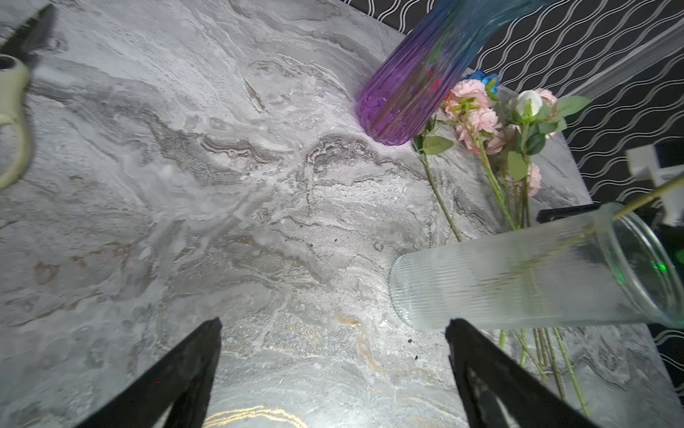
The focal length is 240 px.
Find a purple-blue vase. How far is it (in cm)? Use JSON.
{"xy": [404, 92], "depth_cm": 30.4}
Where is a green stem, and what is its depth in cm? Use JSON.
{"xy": [424, 159], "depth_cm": 40.1}
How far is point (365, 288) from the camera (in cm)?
27.8
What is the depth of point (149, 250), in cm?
21.1
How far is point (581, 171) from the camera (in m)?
0.67
